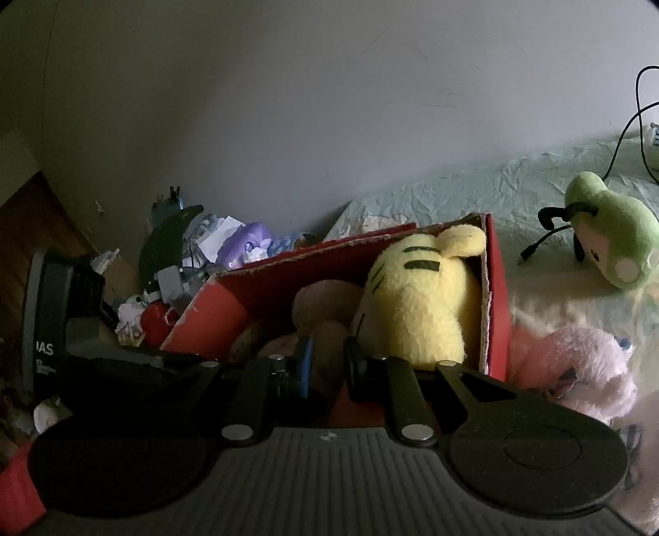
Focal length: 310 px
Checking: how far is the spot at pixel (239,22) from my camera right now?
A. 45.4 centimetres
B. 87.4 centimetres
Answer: A.
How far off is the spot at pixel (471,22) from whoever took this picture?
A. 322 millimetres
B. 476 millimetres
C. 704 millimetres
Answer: A.
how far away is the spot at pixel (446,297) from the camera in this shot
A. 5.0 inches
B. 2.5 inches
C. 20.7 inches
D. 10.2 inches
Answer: A.
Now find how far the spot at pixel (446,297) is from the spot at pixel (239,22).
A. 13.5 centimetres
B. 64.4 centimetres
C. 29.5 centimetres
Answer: B.
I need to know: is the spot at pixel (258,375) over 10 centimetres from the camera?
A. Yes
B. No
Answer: B.
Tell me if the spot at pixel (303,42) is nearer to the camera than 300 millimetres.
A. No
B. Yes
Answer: A.
